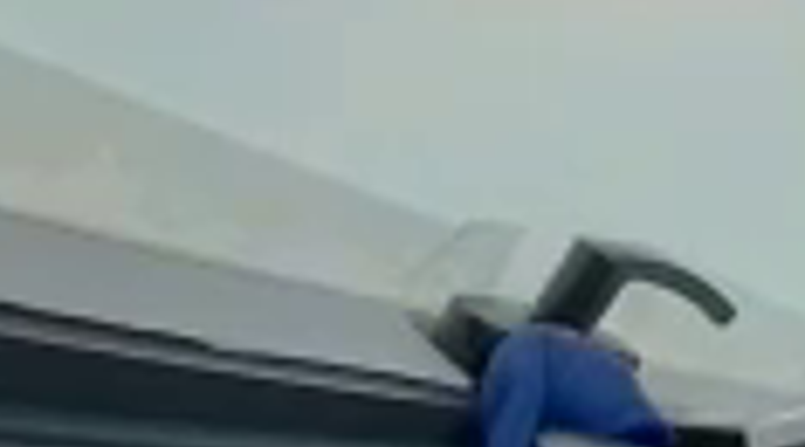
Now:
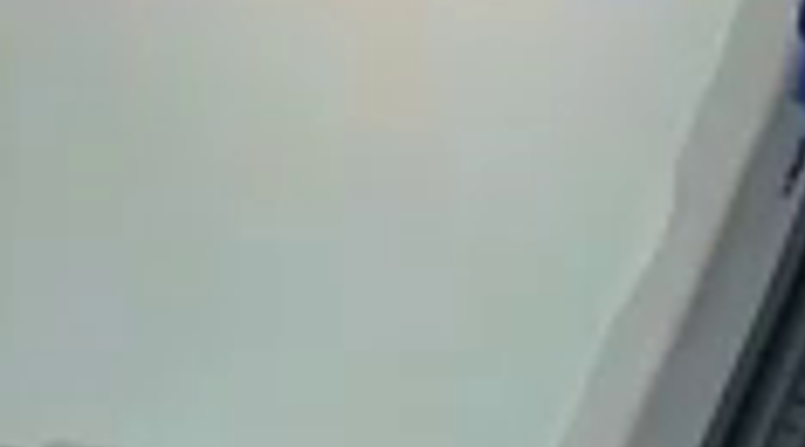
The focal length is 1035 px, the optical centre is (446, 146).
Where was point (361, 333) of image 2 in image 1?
[790, 176]
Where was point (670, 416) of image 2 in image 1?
out of view
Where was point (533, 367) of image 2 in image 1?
out of view
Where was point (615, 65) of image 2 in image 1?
out of view
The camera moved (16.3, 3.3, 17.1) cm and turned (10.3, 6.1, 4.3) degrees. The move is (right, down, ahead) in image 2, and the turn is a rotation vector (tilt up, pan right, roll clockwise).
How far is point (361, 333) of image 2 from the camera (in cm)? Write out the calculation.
Same point in image 1: (790, 176)
Lens distortion: too large to triangulate
Depth by eye ≈ 38.0 cm
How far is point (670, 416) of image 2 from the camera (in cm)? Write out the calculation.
Same point in image 1: out of view, so can't triangulate
Depth by eye ≈ 52.2 cm
